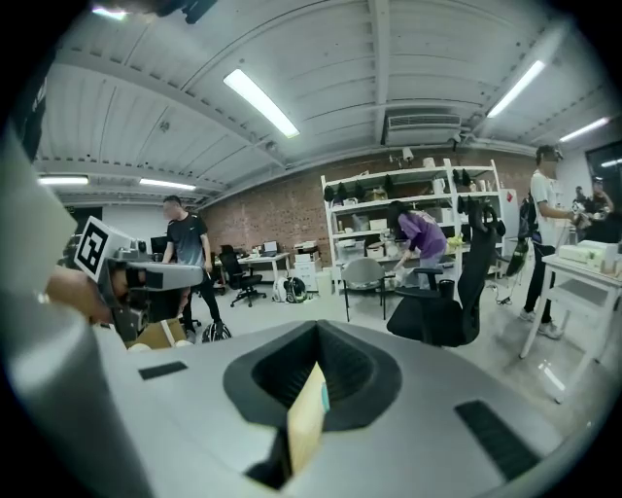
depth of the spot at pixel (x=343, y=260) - 2.24 meters
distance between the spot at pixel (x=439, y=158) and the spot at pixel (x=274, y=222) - 3.83 meters
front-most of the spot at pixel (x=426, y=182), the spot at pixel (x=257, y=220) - The spot at pixel (x=426, y=182)
